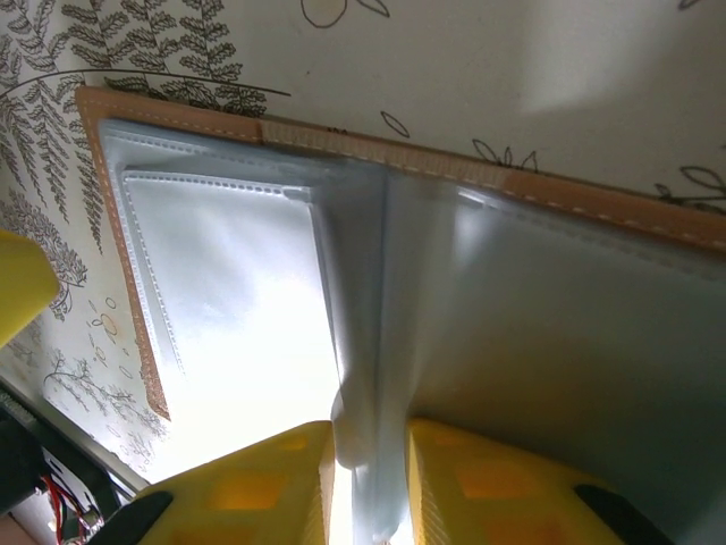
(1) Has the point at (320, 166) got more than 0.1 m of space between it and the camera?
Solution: No.
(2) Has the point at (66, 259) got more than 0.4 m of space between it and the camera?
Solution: No.
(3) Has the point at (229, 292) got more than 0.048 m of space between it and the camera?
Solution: Yes.
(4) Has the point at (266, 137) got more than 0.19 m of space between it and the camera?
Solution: No.
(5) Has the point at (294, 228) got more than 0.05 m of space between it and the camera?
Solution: Yes.
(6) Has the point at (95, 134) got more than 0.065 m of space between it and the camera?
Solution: Yes.
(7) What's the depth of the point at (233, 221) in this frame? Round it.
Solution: About 0.08 m.
